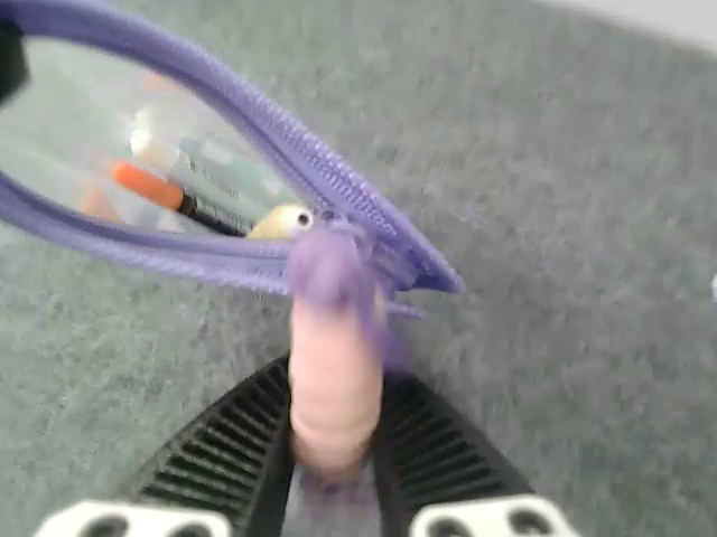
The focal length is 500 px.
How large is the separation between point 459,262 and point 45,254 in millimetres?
256

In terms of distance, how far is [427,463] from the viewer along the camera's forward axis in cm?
9.2

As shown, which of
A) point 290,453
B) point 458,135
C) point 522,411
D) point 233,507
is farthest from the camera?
point 458,135

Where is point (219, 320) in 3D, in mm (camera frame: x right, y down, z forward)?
(-87, 30, 292)

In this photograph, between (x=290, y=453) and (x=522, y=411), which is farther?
(x=522, y=411)

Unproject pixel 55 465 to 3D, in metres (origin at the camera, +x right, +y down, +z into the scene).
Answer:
(-0.163, 0.102, 0.263)

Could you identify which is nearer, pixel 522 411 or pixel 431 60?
pixel 522 411

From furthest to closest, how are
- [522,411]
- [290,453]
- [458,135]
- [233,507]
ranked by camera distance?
[458,135] > [522,411] > [290,453] > [233,507]

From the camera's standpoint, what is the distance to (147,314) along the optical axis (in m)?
0.296

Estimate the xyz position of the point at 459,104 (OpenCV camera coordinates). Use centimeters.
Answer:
(6.3, -11.5, 35.2)

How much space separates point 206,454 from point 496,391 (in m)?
0.206

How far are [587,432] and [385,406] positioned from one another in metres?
0.191

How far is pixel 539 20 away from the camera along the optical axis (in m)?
0.383

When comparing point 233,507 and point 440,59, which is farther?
point 440,59

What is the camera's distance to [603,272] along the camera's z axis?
0.970 ft

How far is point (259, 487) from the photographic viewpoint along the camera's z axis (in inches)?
3.38

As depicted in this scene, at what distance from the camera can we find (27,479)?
0.261 m

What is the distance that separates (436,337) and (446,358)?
0.013 meters

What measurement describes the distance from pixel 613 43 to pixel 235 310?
328 millimetres

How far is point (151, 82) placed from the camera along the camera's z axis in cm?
36.9

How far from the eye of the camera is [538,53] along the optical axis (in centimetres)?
36.9

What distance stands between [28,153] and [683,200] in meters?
0.430

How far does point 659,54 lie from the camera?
1.197 feet
